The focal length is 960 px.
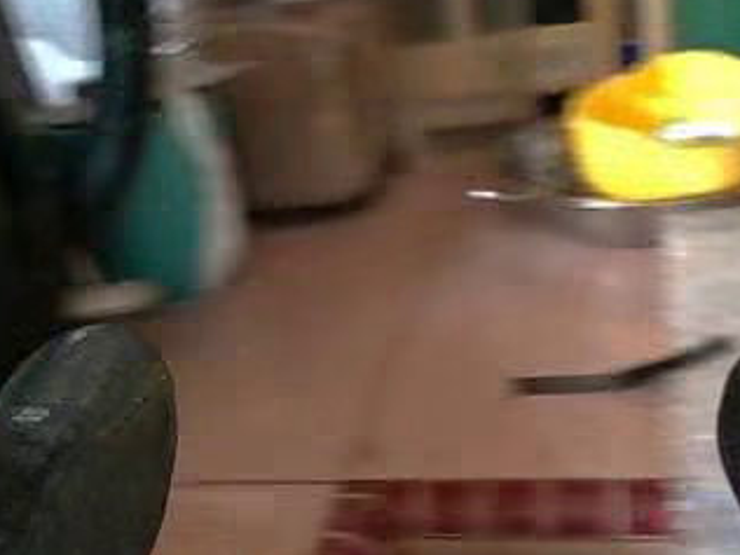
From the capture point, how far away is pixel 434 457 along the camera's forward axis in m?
0.317

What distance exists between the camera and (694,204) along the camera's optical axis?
39.6 cm

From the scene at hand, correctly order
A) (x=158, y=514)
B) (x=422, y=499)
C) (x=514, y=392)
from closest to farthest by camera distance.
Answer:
(x=158, y=514)
(x=422, y=499)
(x=514, y=392)

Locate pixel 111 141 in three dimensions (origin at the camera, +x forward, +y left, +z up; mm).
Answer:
(351, 96, 50)

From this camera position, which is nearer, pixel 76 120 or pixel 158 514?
pixel 158 514

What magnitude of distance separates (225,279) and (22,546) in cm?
40.2

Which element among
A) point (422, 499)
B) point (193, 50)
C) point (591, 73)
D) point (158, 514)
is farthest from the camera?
point (591, 73)

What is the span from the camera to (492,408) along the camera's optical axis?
0.335m

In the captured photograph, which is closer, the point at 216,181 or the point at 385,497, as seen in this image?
the point at 385,497

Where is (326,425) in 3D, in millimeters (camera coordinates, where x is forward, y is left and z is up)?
(346, 16, -55)

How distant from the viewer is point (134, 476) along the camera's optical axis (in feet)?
0.294

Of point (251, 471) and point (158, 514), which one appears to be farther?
point (251, 471)

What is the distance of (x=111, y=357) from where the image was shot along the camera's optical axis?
9.4 centimetres

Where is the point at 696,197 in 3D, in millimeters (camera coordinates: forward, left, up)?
(395, -138, 33)

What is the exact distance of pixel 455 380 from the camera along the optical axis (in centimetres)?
35.7

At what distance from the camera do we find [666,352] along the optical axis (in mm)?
336

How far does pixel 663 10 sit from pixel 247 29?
25.8cm

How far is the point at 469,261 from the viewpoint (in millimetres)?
446

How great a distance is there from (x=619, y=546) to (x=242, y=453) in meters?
0.138

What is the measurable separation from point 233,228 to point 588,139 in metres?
0.175

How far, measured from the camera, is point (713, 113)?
1.531 ft

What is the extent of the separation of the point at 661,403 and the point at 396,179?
288 millimetres
